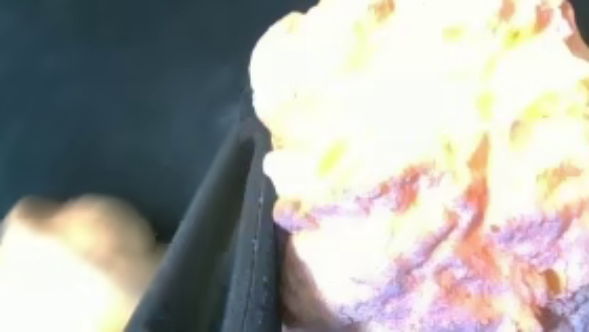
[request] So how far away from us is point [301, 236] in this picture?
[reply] 3.7 inches or so.
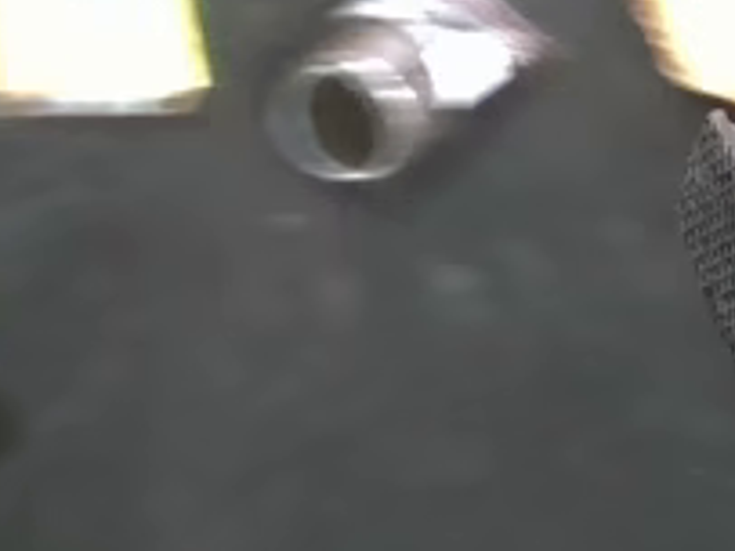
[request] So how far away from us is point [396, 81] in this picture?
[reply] 14.5 inches or so.
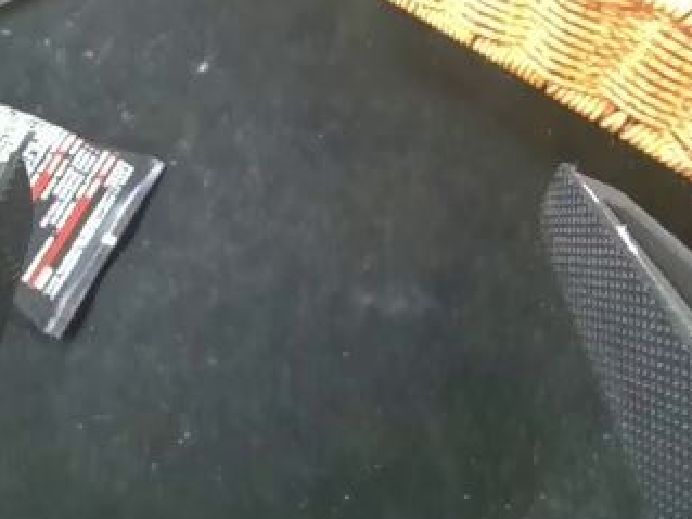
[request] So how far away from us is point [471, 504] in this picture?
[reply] 8.7 inches or so.
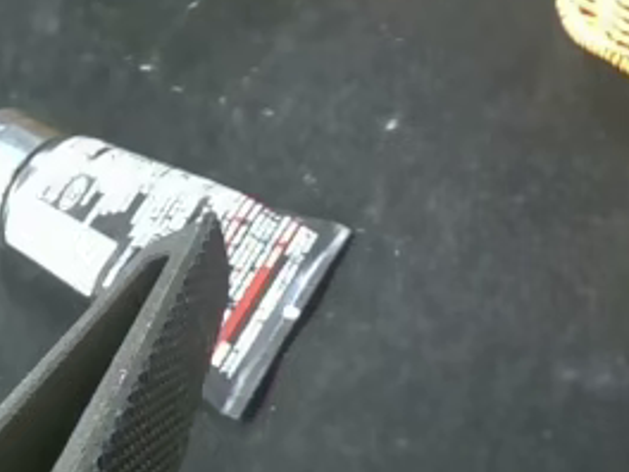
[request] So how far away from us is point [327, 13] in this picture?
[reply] 13.3 inches or so.
